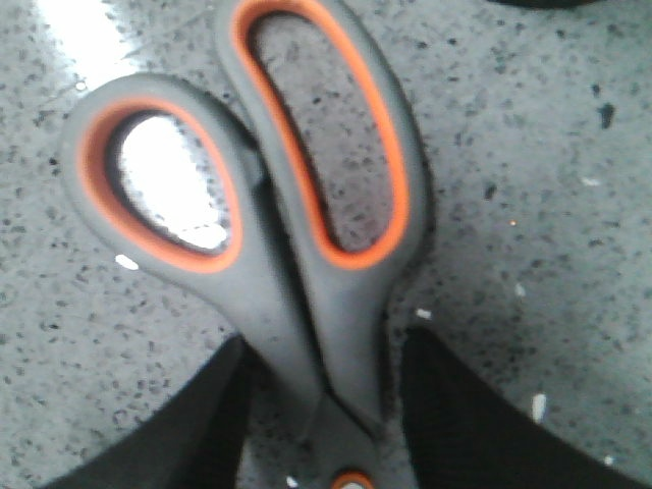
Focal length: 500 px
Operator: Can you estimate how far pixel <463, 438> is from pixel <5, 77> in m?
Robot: That's roughly 0.123 metres.
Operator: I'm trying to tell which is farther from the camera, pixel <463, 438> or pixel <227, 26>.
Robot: Pixel <227, 26>, by depth.
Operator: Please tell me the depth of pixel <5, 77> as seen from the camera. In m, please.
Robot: 0.117 metres.
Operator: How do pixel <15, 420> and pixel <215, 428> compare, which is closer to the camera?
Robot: Going with pixel <215, 428>.
